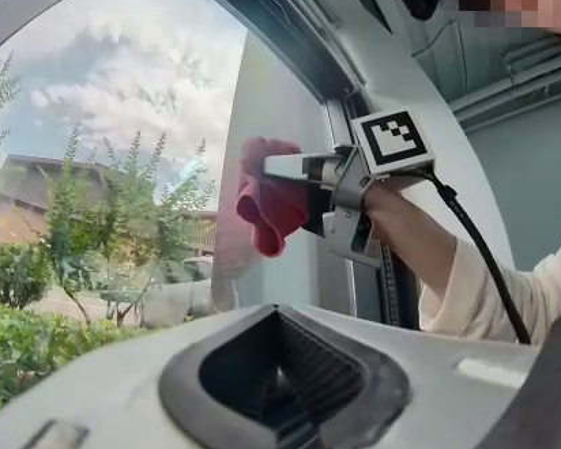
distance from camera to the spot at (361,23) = 70.6 centimetres
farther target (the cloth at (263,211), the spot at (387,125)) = The cloth at (263,211)
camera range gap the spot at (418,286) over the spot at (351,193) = 23.8 centimetres
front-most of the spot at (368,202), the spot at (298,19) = The spot at (368,202)
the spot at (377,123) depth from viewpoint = 17.9 centimetres
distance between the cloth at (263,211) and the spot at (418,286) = 41.9 centimetres
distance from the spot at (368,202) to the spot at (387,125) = 7.9 centimetres
